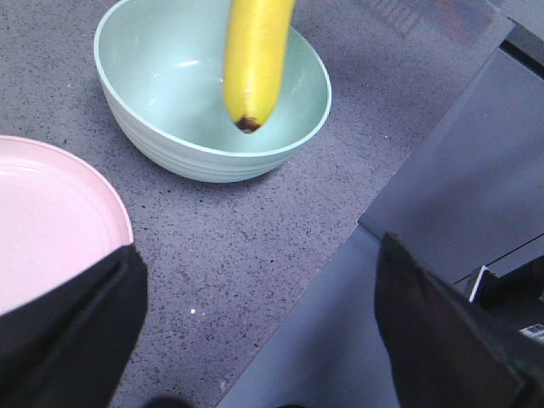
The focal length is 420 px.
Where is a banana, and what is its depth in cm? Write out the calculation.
Pixel: (257, 33)
Endpoints: (224, 58), (283, 68)
Size in the image = √((283 − 224)² + (68 − 58)²) = 60 px
True size ≈ 4.8 cm
Depth = focal length × true size / size in the image = 420 × 4.8 / 60 = 33.6 cm
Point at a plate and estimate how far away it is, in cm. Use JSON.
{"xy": [63, 216], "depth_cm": 32.4}
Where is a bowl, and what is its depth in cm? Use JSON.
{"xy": [159, 48], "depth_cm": 40.2}
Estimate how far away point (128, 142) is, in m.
0.386
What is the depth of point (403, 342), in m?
0.099
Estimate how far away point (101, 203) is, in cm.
32.7
